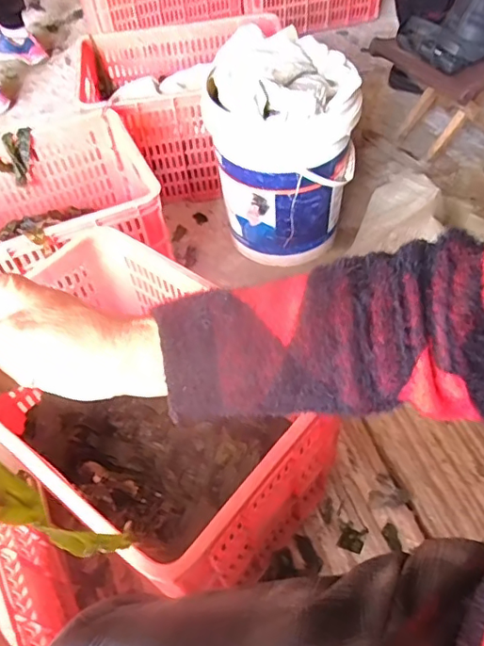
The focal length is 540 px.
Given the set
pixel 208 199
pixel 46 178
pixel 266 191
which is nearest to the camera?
pixel 266 191

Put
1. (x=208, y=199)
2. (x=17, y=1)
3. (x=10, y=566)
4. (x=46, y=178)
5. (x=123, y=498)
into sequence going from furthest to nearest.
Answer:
(x=17, y=1)
(x=208, y=199)
(x=46, y=178)
(x=123, y=498)
(x=10, y=566)

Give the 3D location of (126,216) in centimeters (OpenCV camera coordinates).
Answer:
(-21.8, -20.0, 105.7)

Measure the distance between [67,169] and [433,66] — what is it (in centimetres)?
94.2

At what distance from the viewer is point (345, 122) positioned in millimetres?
1106

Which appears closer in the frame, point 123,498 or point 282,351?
point 282,351

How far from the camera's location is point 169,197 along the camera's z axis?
1520 millimetres

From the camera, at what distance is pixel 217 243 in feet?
4.61

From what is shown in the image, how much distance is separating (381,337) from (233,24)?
1468 millimetres

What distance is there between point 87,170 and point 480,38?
40.89 inches

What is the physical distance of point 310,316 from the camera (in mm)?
341

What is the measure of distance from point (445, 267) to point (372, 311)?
5.4 centimetres

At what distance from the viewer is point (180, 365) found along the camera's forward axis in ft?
1.07

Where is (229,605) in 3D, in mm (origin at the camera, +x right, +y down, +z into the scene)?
(-9, 206, 372)

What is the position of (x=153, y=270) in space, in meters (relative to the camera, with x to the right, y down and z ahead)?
(-0.145, -0.083, 0.900)

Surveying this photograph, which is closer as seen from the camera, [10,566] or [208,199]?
[10,566]

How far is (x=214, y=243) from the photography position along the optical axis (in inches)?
55.29

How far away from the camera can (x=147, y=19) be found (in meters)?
2.12

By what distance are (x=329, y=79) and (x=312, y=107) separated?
21.4cm

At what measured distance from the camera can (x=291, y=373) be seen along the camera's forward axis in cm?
34.2

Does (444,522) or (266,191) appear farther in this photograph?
(266,191)

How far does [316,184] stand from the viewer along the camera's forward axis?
1.14 m

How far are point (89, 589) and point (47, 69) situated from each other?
1.93 meters
